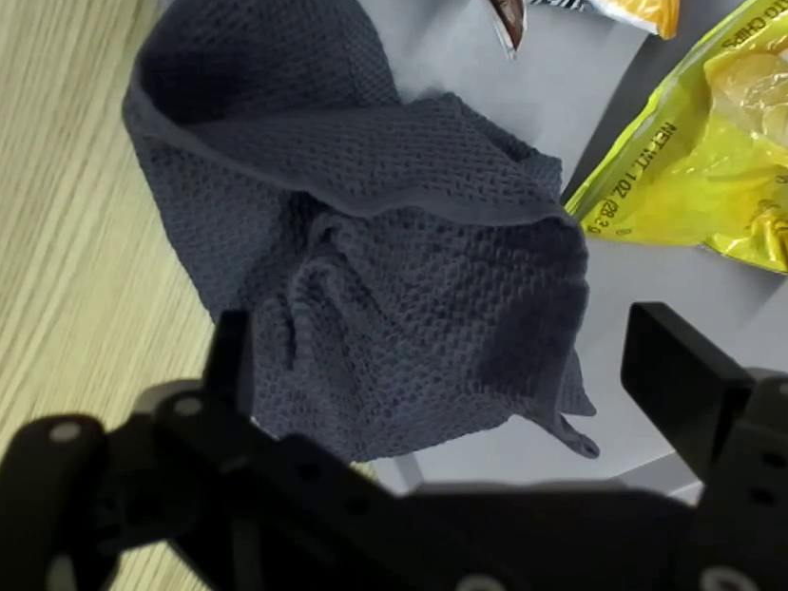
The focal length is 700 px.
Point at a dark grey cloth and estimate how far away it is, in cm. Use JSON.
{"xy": [367, 222], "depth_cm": 23.9}
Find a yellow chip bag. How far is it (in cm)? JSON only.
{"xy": [752, 165], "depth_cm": 26.7}
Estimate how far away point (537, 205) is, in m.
0.239
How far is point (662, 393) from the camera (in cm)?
14.5
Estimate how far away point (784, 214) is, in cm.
29.0
